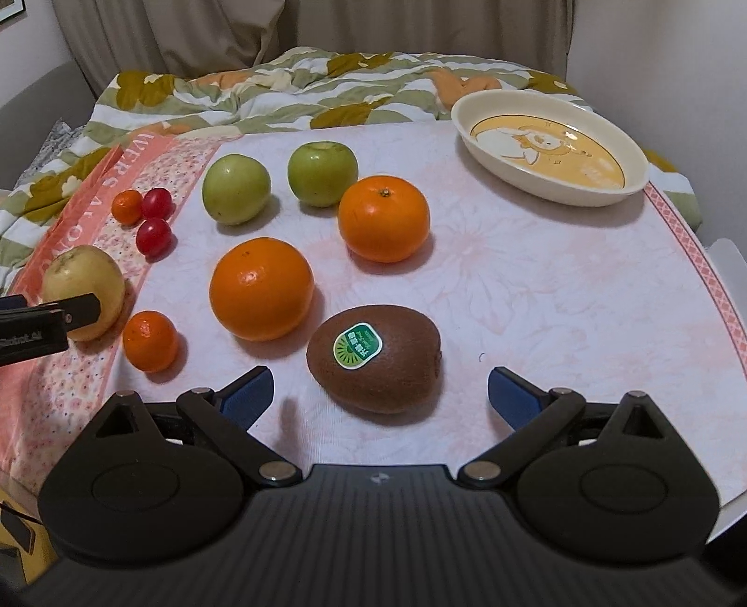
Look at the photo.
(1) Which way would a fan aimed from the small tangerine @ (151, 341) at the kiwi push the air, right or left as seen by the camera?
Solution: right
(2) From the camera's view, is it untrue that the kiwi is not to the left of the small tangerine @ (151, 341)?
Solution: no
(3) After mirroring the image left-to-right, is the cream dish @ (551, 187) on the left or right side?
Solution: left
